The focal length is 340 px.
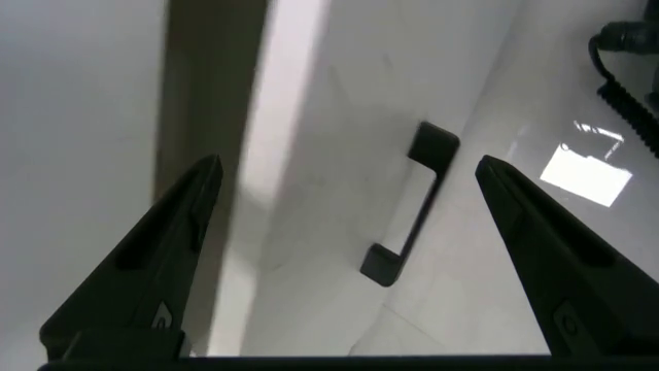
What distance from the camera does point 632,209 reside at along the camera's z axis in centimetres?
47.9

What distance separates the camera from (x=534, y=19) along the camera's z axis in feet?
1.602

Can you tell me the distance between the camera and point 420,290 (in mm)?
673

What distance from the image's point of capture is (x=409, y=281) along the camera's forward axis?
0.681m

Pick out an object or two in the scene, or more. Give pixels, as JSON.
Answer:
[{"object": "black handle", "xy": [436, 147]}]

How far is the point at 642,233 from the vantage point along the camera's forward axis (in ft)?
1.557

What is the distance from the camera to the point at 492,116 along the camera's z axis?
54.1cm
